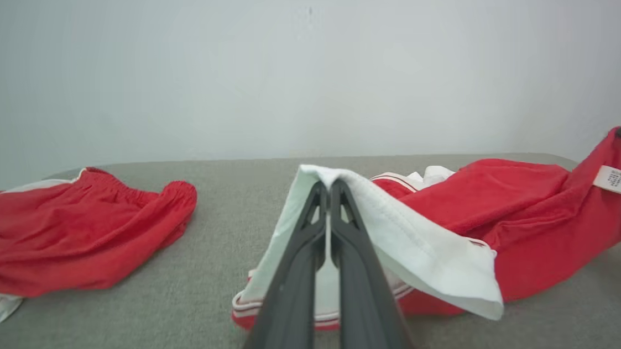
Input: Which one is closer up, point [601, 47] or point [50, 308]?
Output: point [50, 308]
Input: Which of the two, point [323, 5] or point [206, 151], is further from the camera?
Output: point [206, 151]
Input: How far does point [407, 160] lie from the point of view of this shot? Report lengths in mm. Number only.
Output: 478
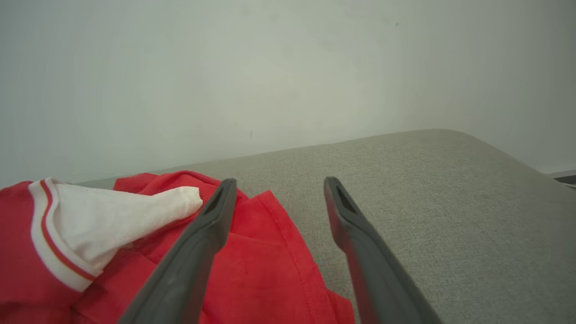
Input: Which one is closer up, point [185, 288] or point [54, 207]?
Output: point [185, 288]
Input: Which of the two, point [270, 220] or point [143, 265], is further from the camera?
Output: point [270, 220]
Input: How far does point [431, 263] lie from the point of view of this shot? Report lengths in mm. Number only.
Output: 186
